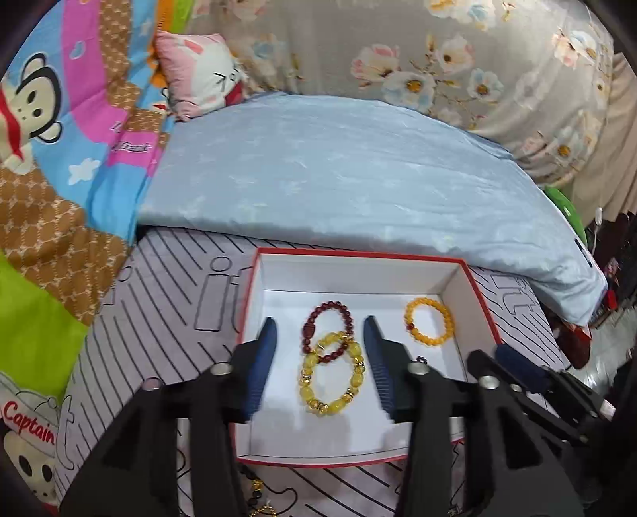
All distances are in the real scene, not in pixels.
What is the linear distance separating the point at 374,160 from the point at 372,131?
22.9 centimetres

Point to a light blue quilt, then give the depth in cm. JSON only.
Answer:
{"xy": [350, 175], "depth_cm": 40.8}

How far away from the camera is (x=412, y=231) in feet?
1.044

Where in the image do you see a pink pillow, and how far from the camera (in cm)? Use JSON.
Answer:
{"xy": [199, 72], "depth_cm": 52.7}

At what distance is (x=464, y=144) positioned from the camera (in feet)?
2.492

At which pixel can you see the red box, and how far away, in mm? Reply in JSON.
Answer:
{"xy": [358, 462], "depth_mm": 107}

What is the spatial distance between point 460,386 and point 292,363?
17.2cm

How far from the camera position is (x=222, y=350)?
0.213m

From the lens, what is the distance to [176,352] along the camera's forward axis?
0.200 m

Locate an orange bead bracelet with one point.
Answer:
(429, 321)

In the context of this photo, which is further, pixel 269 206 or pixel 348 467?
pixel 269 206

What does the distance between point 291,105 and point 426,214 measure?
0.643 m

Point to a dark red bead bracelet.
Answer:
(329,331)

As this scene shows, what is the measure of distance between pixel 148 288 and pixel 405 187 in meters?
0.430

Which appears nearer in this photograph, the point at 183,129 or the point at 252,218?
the point at 252,218

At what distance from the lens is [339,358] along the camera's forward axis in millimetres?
220

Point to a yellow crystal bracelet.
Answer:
(331, 374)

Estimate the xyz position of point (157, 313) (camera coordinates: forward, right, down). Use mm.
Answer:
(224, -178, 62)

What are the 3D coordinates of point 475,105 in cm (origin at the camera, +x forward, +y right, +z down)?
(73.2, 66.7, -65.4)

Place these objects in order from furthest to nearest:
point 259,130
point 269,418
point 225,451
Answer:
point 259,130 > point 269,418 > point 225,451

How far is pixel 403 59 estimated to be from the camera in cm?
65.8

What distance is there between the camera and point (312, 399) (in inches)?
7.44

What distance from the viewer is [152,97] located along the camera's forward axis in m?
0.443
